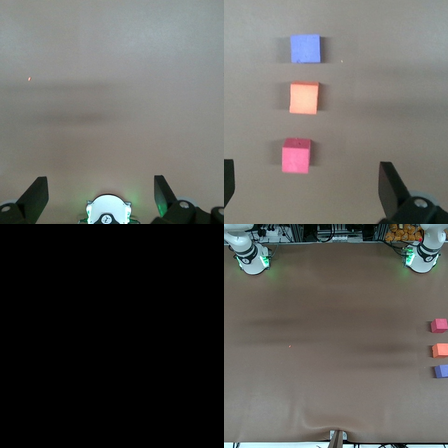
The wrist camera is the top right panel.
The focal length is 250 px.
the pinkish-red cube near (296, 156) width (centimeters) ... 6.3
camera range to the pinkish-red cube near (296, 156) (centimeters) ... 55.2
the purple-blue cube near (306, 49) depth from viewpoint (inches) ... 20.5
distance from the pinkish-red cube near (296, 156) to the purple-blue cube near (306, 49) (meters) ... 0.241
